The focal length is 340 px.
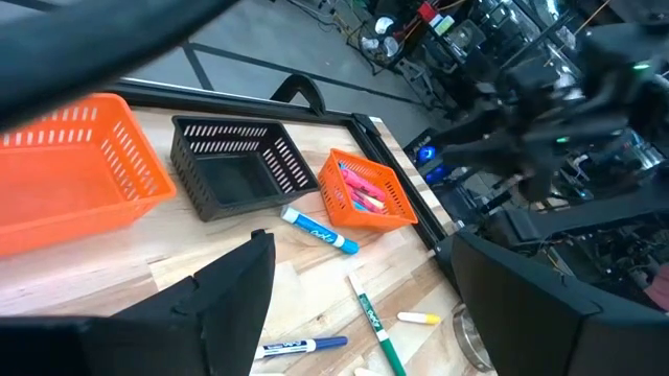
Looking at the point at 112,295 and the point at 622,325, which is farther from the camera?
the point at 112,295

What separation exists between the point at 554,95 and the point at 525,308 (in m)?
0.36

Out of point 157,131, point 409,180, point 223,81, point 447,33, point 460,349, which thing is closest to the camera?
point 157,131

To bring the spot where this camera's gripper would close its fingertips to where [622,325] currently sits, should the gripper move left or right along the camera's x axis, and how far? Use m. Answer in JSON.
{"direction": "right", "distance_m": 0.035}

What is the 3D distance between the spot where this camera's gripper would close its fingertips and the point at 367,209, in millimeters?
435

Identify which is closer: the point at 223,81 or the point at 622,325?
the point at 622,325

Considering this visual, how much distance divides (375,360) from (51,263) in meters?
0.33

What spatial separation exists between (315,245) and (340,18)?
4639mm

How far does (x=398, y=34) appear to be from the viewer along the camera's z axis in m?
4.46

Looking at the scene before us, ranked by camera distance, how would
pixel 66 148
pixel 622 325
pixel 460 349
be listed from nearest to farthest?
pixel 622 325 → pixel 66 148 → pixel 460 349

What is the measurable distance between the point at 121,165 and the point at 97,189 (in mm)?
28

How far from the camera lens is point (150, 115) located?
38.6 cm

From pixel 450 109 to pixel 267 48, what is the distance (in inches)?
109.53

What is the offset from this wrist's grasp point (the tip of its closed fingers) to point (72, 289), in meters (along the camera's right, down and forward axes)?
(-0.201, 0.052, 0.133)

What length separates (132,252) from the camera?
0.935 feet

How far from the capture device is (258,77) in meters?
2.39

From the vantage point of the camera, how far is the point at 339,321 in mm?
389

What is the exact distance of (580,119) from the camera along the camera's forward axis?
1.171 feet

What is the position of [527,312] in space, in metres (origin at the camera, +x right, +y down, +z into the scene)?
(0.041, 0.026, 0.072)

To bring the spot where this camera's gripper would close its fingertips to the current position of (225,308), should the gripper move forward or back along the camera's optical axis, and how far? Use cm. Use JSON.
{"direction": "back", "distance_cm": 4.1}

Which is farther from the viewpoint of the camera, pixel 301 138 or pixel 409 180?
pixel 409 180

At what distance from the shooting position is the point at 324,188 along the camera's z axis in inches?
19.82

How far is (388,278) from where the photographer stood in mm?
499

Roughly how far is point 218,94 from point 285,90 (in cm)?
18.4

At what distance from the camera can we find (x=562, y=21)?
12.024 feet

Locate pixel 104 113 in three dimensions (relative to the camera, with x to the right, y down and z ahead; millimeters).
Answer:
(-206, -69, 297)

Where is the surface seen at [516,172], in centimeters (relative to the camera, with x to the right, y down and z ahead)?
(20.2, -2.1, 37.8)
